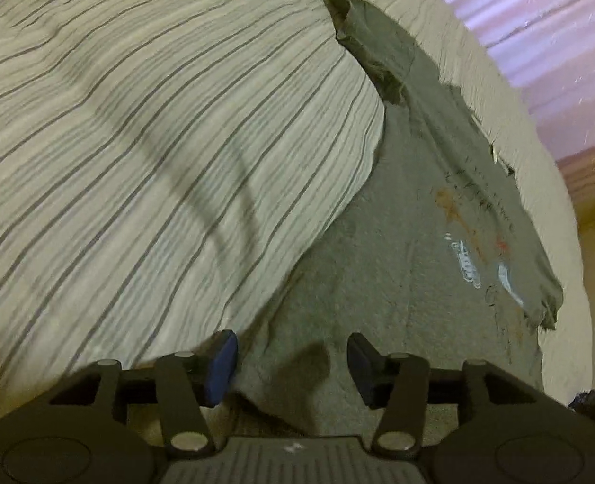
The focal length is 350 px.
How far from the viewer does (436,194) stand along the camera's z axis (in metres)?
0.310

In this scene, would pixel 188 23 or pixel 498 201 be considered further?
pixel 498 201

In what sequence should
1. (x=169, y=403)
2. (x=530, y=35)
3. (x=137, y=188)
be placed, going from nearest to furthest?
(x=169, y=403) < (x=137, y=188) < (x=530, y=35)

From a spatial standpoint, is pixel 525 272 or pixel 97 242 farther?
pixel 525 272

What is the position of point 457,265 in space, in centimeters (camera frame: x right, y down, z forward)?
(14.4, 2.1, 29.4)

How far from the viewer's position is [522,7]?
1.110 metres

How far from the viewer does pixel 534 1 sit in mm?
1055

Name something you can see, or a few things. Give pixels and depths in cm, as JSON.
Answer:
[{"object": "striped bedspread", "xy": [120, 150], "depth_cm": 13.6}]

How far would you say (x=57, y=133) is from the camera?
118 mm

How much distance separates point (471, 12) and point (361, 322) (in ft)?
5.689

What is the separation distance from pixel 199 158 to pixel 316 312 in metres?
0.096

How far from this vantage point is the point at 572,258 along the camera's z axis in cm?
87.4

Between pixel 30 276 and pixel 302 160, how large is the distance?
0.157 metres

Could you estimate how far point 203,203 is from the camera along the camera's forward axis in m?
0.157

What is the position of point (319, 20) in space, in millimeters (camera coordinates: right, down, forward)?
(21, -212, 288)

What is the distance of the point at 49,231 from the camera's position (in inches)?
4.23

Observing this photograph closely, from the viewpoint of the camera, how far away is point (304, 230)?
19.0 centimetres

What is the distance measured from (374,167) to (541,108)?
178.8cm
